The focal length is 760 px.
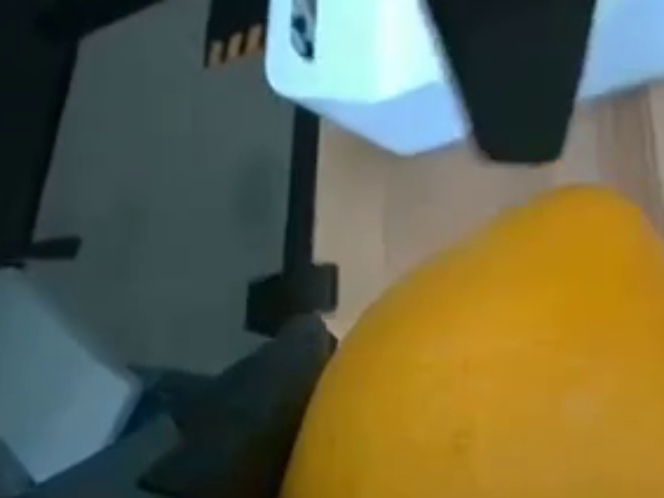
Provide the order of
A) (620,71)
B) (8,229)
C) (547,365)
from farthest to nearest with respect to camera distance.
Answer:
(8,229), (620,71), (547,365)

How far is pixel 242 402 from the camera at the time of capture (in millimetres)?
79

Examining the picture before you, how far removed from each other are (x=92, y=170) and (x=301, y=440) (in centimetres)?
234.5

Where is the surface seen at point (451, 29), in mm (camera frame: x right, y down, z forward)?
(16, -30, 101)

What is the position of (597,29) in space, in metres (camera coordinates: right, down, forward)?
(0.103, -0.086, 0.282)

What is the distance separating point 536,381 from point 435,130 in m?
0.308

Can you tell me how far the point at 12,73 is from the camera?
2460mm

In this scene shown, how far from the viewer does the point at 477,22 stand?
102 millimetres

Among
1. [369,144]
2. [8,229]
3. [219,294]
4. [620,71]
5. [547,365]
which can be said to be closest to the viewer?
[547,365]

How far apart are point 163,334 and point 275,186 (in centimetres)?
43.9

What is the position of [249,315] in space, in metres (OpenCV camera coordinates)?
(-0.041, 0.035, 0.418)

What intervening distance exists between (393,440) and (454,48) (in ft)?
0.192

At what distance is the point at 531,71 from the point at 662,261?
0.125 ft

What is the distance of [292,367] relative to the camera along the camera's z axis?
0.088m

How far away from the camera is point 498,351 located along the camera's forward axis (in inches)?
2.58

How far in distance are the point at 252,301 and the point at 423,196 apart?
0.365 ft

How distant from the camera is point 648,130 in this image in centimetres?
31.2

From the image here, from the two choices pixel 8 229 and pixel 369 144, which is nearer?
pixel 369 144

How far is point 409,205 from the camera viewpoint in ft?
1.247

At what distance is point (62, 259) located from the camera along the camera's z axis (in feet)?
7.401

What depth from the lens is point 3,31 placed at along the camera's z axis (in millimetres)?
2443

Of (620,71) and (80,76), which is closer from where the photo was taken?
(620,71)

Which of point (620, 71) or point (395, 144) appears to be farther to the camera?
point (395, 144)
